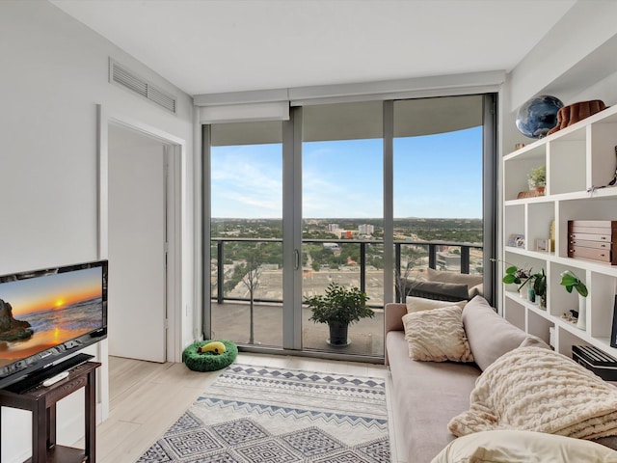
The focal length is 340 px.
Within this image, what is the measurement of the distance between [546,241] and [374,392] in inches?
65.7

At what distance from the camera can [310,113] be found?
336 centimetres

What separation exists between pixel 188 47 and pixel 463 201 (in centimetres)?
257

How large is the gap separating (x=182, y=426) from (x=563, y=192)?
282 cm

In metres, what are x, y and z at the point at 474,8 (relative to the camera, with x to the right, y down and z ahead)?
(0.97, -1.30, 2.00)

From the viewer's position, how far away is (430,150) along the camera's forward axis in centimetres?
316

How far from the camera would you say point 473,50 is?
98.7 inches

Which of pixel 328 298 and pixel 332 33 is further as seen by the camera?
pixel 328 298

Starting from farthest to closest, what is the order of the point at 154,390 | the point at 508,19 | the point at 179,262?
the point at 179,262
the point at 154,390
the point at 508,19

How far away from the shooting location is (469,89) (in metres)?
2.96

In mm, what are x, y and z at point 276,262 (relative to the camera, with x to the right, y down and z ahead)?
(-327, 318, 3492)

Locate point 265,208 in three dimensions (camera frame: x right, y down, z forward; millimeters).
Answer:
(-435, -229, 3488)

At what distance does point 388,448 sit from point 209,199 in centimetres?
269

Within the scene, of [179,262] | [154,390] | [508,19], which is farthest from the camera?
[179,262]

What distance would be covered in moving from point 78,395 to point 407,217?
284 centimetres

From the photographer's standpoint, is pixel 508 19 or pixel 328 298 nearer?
pixel 508 19

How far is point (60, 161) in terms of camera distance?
2002 mm

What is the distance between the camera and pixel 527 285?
2652 mm

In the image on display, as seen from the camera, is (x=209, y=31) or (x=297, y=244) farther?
(x=297, y=244)

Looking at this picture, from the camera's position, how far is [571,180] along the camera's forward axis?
210 centimetres

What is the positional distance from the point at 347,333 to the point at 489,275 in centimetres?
141

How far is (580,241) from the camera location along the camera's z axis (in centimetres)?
187

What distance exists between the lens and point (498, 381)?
1.53 metres
